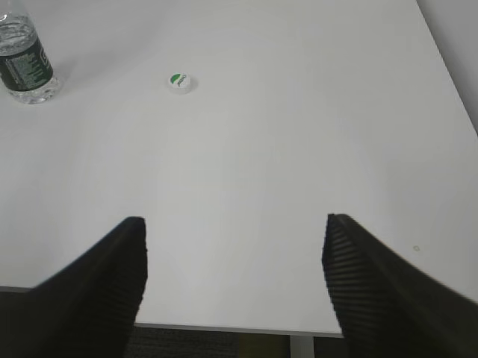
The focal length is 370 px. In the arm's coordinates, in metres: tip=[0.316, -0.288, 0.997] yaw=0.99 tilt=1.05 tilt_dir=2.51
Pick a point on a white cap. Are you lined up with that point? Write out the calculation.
White cap: pixel (180, 81)
Where the gripper would land if it went straight down: (211, 348)
Gap right in the picture ≈ -0.045 m
Gap up in the picture ≈ 0.290 m
Picture right, in the arm's axes = (cos(yaw), sin(yaw)) = (cos(0.99), sin(0.99)) = (0.549, 0.836)
Picture up, in the arm's axes = (-sin(yaw), cos(yaw)) = (-0.836, 0.549)
Move = gap right * picture right + gap up * picture up = -0.045 * (0.549, 0.836) + 0.290 * (-0.836, 0.549) = (-0.267, 0.122) m
Goal = tip + move = (0.316, -0.288) + (-0.267, 0.122) = (0.049, -0.166) m
Length of the move = sqrt((-0.267)^2 + 0.122^2) = 0.294 m
Lined up (within 0.02 m)? 0.294 >= 0.02, so no
